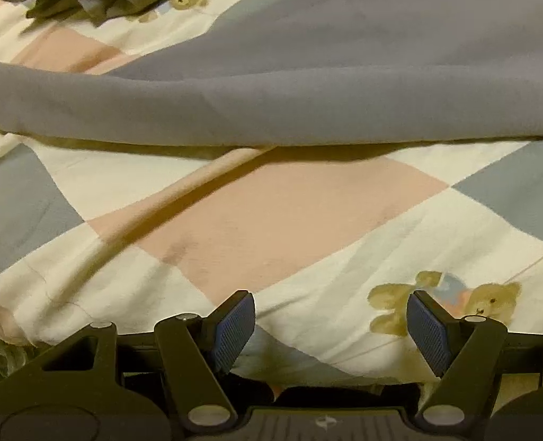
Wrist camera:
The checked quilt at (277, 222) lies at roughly 226 mm from the camera.
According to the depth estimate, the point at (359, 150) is 219 mm from the camera.
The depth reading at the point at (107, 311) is 246 mm.
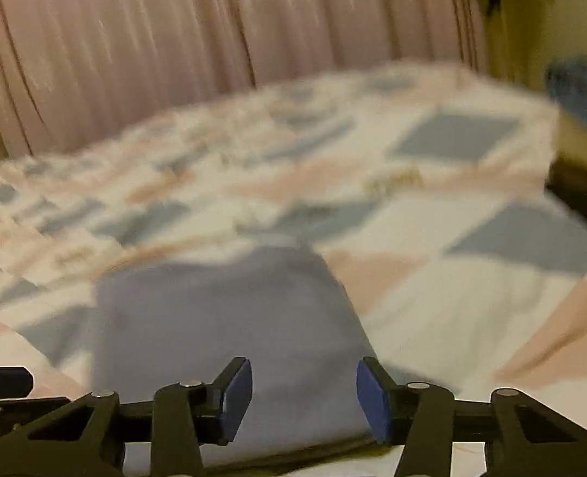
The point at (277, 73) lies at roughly 1855 mm from the camera.
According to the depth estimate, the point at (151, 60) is 1800 mm from the camera.
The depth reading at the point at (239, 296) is 312 mm.
